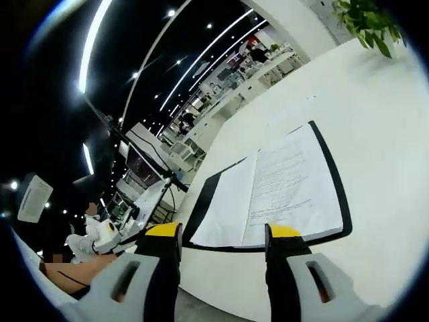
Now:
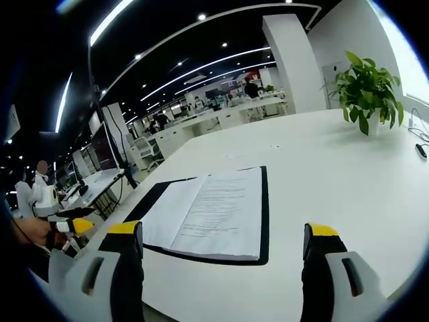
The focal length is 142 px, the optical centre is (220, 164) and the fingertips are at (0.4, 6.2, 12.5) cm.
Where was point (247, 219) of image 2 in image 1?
[318, 185]
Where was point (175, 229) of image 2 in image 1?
[243, 222]
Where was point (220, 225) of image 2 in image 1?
[291, 202]
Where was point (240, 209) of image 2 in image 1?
[307, 176]
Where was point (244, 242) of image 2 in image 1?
[324, 213]
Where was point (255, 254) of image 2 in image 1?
[339, 225]
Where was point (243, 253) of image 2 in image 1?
[327, 227]
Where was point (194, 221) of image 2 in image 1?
[261, 206]
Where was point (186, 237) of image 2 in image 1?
[258, 226]
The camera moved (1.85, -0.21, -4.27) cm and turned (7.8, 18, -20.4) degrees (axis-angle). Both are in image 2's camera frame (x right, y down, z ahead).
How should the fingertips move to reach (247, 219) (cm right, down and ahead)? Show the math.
Match in image 1: (318, 185)
Lens distortion: too large to triangulate
Estimated depth ≈ 27.3 cm
Right of the camera ≈ 5.6 cm
Down from the camera ≈ 11.3 cm
Offset = (right, down, depth) - fingertips = (5.6, 11.3, 27.3) - (0.4, 6.2, 12.5) = (5.2, 5.1, 14.8) cm
Between the fingers? no
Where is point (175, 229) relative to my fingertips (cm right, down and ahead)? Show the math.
Match in image 1: (243, 222)
Lens distortion: too large to triangulate
Estimated depth ≈ 30.5 cm
Right of the camera ≈ -10.7 cm
Down from the camera ≈ 15.9 cm
Offset = (right, down, depth) - fingertips = (-10.7, 15.9, 30.5) - (0.4, 6.2, 12.5) = (-11.1, 9.7, 18.0) cm
Between the fingers? no
